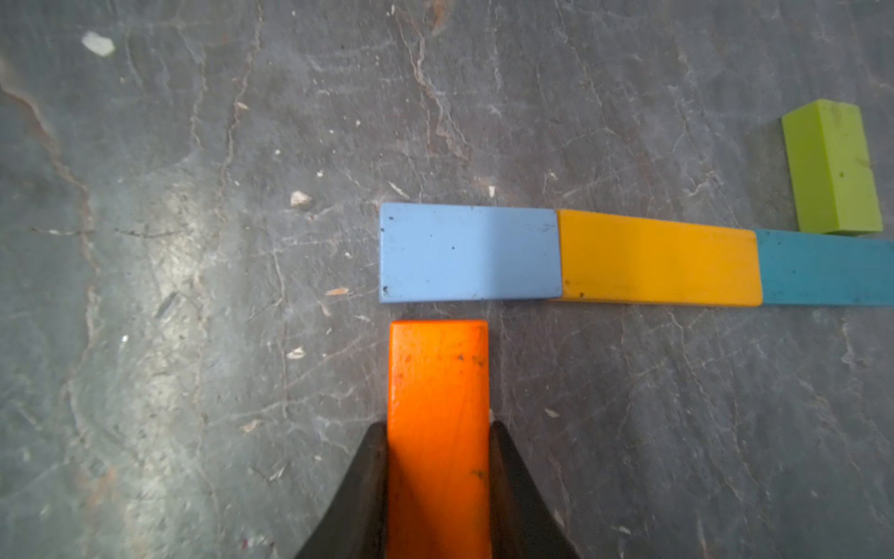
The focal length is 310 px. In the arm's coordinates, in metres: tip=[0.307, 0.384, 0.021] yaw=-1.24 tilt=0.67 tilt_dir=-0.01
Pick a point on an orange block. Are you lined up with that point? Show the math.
Orange block: pixel (438, 378)
Where the gripper would land if lowered straight down: (441, 449)
Offset right in the picture ~ -0.005 m
Offset up in the picture ~ 0.021 m
Picture right, in the arm's axes = (cos(yaw), sin(yaw)) = (cos(-1.24), sin(-1.24)) = (0.325, -0.946)
Picture up, in the arm's axes = (-sin(yaw), cos(yaw)) = (0.946, 0.325)
Move = offset right * picture right + offset up * picture up = -0.005 * (0.325, -0.946) + 0.021 * (0.946, 0.325) = (0.018, 0.012) m
New position = tip + move = (0.307, 0.384) + (0.018, 0.012) = (0.325, 0.396) m
Distance to move = sqrt(0.018**2 + 0.012**2) = 0.022 m
Lined up (within 0.02 m)? 0.022 >= 0.02, so no
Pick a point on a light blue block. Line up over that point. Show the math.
Light blue block: pixel (469, 252)
Where the gripper would land if lowered straight down: (441, 449)
Offset right in the picture ~ 0.007 m
Offset up in the picture ~ 0.056 m
Picture right, in the arm's axes = (cos(yaw), sin(yaw)) = (cos(-1.24), sin(-1.24)) = (0.325, -0.946)
Picture up, in the arm's axes = (-sin(yaw), cos(yaw)) = (0.946, 0.325)
Move = offset right * picture right + offset up * picture up = 0.007 * (0.325, -0.946) + 0.056 * (0.946, 0.325) = (0.055, 0.012) m
New position = tip + move = (0.307, 0.384) + (0.055, 0.012) = (0.362, 0.396) m
Distance to move = sqrt(0.055**2 + 0.012**2) = 0.056 m
Lined up already (within 0.02 m)? 0.056 >= 0.02, so no
